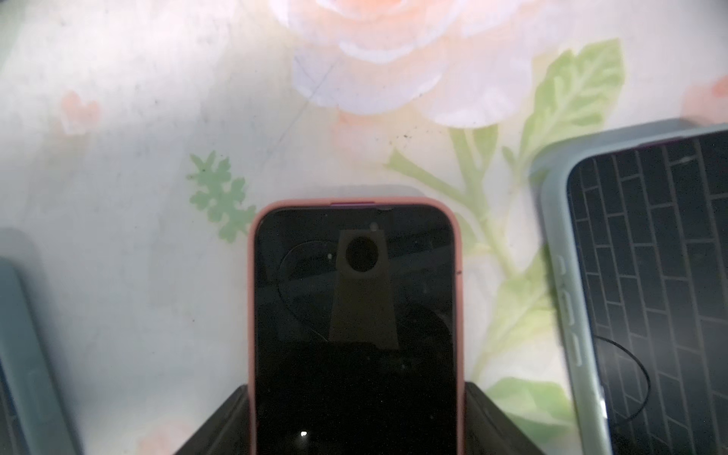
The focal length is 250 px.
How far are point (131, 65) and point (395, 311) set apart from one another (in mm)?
131

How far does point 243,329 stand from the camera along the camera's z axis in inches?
3.72

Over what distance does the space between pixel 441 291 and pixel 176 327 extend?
9.7 cm

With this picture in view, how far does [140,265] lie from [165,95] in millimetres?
61

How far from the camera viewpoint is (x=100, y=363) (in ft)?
0.312

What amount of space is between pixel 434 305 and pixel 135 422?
0.385 feet

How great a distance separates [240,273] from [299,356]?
3.6 centimetres

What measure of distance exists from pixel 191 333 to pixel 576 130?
161 millimetres

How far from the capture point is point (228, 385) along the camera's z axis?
9.4 centimetres

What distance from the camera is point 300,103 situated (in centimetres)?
9.7

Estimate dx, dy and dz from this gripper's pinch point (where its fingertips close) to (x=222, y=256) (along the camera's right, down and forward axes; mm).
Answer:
(-50, -46, 0)

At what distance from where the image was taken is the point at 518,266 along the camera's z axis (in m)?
0.095

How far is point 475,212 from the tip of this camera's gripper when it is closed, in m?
0.076

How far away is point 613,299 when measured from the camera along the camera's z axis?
8.5cm

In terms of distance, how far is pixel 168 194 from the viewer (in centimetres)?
9.6

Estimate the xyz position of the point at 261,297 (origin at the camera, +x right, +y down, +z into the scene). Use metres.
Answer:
(-0.032, 0.017, 0.086)

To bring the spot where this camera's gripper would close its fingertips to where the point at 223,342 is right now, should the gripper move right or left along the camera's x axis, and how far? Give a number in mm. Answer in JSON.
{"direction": "left", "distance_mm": 49}

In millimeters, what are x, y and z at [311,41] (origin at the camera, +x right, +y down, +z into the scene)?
(-17, -72, 97)

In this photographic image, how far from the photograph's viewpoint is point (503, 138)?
0.096 meters

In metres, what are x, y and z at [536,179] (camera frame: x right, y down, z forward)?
(0.068, -0.023, 0.096)

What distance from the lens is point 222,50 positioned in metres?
0.097
